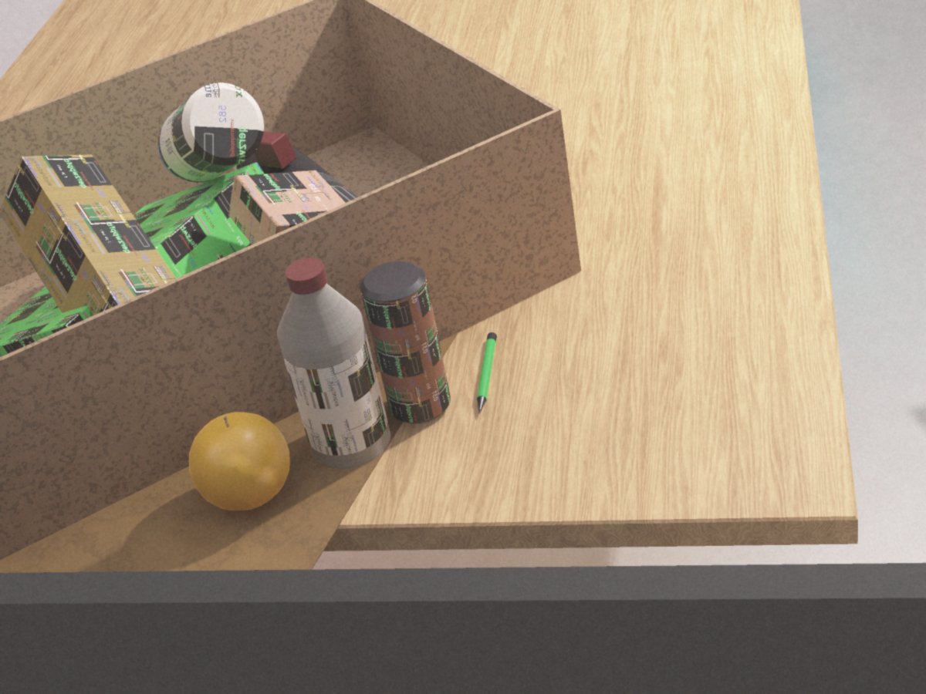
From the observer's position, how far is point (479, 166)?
123.2 centimetres

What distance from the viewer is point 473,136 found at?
1.419m

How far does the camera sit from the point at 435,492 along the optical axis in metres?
1.143

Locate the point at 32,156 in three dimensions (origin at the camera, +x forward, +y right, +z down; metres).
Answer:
(1.240, -0.369, -0.163)

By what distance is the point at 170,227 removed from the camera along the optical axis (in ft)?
4.236

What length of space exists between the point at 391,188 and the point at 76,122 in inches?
16.67

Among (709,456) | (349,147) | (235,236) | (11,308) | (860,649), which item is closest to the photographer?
(860,649)

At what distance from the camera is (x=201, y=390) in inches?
46.65

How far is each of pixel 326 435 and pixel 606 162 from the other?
503 millimetres

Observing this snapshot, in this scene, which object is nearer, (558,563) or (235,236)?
(235,236)

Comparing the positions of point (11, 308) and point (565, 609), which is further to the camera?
point (11, 308)

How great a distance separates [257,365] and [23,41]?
9.514 feet

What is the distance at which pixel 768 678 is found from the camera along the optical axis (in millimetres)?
646

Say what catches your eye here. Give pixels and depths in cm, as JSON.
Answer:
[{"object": "pen", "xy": [486, 370], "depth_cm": 124.2}, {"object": "box", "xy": [80, 234], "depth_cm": 119.9}]

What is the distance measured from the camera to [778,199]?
1.398 metres

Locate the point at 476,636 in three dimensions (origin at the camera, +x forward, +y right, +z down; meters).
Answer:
(0.654, 0.006, 0.131)

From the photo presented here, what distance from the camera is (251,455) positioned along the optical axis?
3.659 ft

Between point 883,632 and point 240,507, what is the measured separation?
2.044ft
